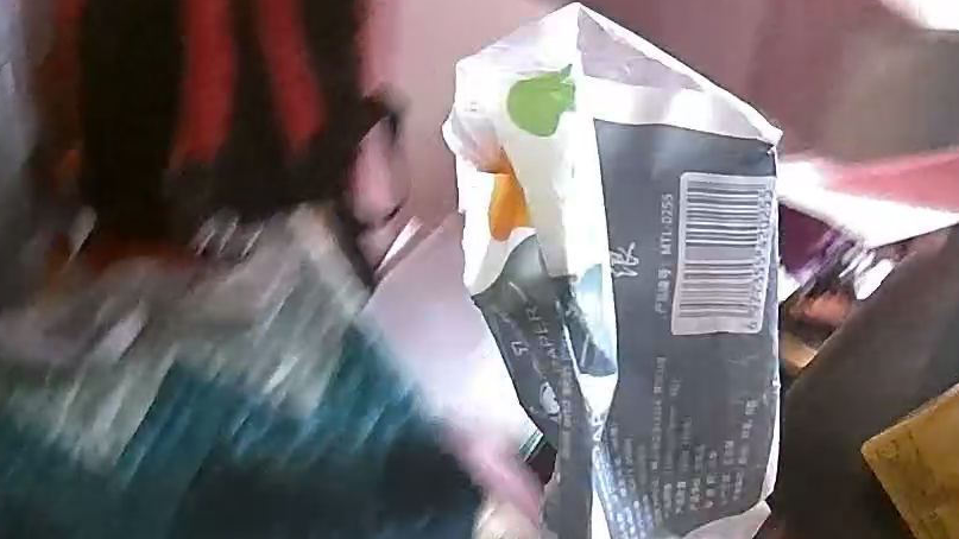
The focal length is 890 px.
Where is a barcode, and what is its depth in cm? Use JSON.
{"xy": [724, 249], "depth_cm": 16.2}
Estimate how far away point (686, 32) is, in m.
0.433
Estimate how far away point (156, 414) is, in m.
0.570
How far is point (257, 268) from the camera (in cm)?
70.6
